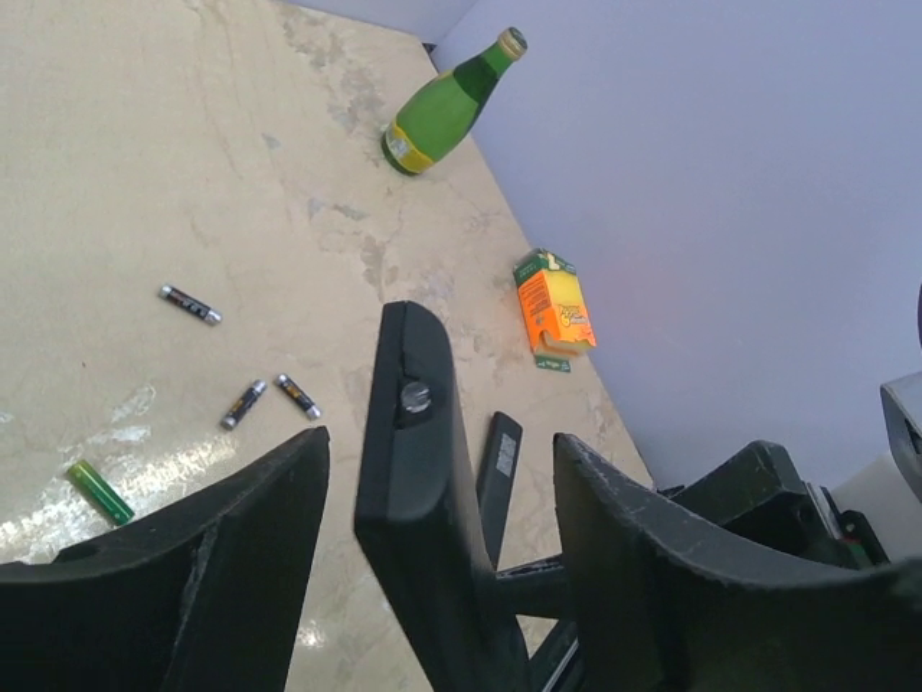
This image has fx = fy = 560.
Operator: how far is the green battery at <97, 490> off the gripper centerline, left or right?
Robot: Maybe 20.0 centimetres left.
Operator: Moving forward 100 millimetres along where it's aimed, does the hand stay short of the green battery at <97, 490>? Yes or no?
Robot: No
